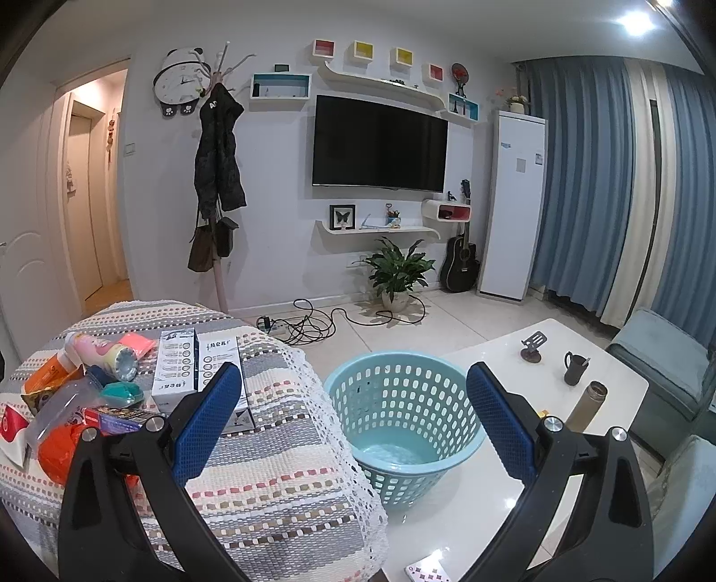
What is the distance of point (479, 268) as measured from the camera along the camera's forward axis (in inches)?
97.58

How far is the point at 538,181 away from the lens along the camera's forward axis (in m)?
1.844

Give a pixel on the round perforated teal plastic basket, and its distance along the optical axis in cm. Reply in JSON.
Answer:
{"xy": [402, 416], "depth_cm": 55.3}

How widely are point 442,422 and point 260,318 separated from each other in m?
1.576

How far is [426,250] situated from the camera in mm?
2308

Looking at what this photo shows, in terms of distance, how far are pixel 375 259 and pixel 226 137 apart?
128.5 cm

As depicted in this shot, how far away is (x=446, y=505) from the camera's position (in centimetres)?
41.1

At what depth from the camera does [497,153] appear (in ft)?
6.346

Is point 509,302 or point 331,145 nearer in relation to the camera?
point 331,145

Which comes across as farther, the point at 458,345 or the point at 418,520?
the point at 458,345

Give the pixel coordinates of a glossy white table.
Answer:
[492, 515]

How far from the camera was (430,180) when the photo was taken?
201.2 cm

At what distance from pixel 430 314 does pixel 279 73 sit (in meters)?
2.027

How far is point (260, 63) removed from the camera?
1250 millimetres

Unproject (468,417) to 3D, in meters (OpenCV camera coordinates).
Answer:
(0.192, 0.218, 0.411)

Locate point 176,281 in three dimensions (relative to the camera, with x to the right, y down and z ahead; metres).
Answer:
(-1.224, -0.064, 1.587)

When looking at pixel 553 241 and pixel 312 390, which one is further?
pixel 553 241

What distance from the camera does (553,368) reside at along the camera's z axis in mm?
820

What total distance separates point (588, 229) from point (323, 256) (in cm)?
227.1
